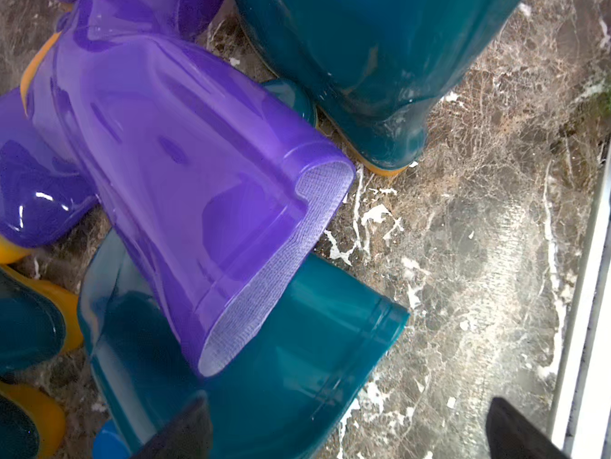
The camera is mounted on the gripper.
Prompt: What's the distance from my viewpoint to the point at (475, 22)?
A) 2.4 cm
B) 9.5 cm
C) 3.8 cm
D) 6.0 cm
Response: B

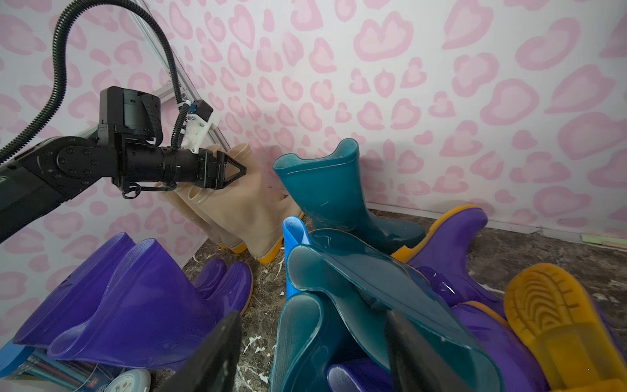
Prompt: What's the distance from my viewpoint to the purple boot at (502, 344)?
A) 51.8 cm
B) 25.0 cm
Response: B

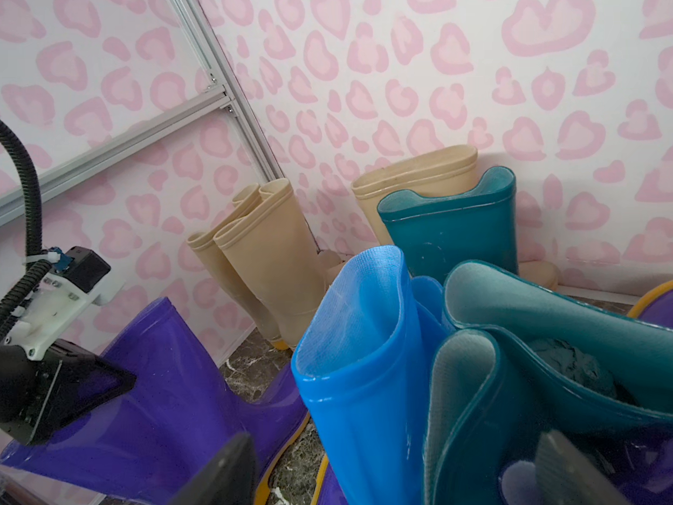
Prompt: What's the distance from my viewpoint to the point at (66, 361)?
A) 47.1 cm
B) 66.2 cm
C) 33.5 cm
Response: C

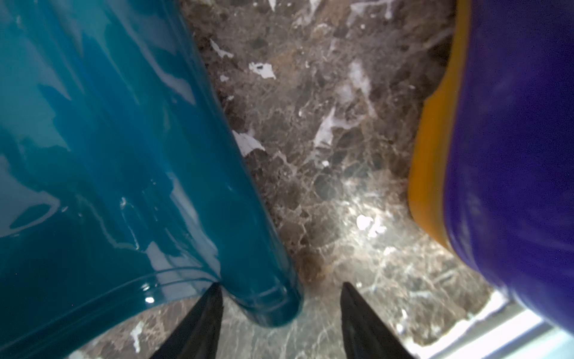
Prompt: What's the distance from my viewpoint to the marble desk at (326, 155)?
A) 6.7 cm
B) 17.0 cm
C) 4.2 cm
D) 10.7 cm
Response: D

